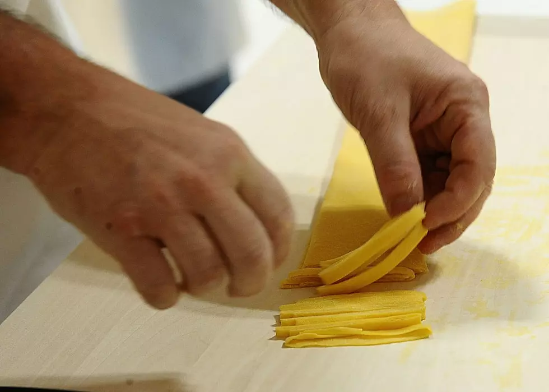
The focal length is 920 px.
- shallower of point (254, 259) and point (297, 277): Point (254, 259)
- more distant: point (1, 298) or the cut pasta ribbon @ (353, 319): Point (1, 298)
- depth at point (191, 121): 48.1 cm
